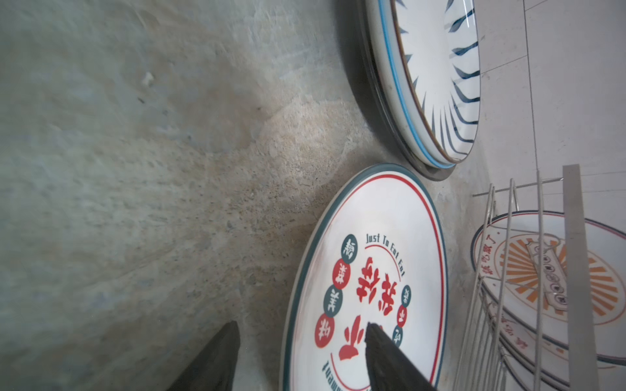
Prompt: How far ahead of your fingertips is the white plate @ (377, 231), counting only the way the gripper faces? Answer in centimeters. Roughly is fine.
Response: around 8 cm

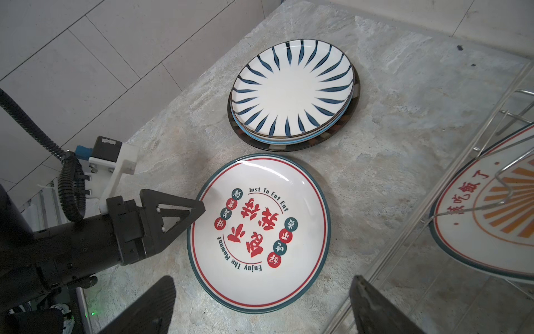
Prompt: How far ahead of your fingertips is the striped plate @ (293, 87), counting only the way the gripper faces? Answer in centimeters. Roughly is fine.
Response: around 29 cm

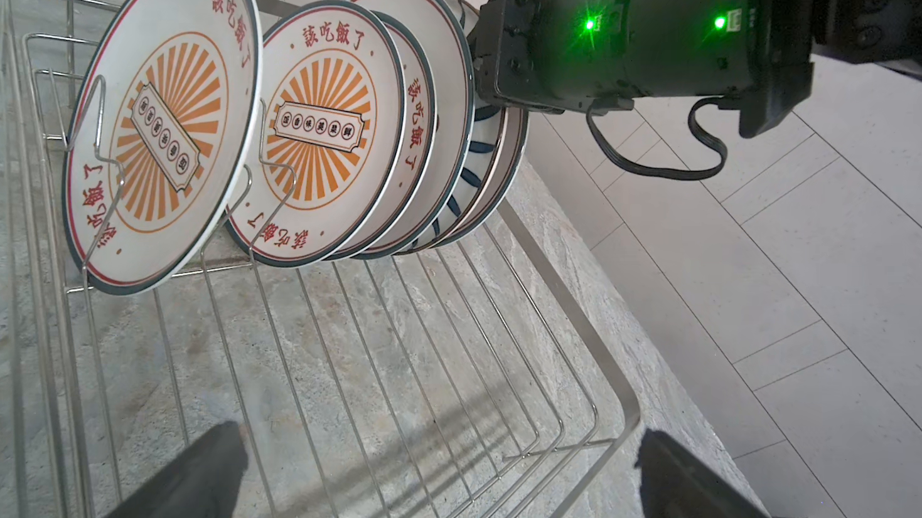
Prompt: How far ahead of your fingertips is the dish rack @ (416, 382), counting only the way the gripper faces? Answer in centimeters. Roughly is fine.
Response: around 18 cm

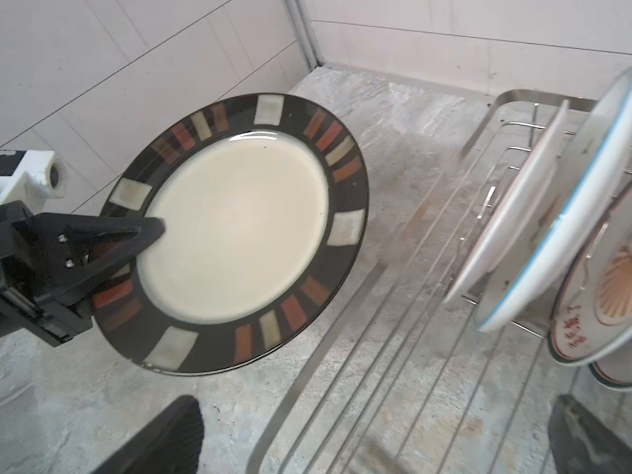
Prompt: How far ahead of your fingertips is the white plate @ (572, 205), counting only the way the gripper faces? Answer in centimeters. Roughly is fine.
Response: around 11 cm

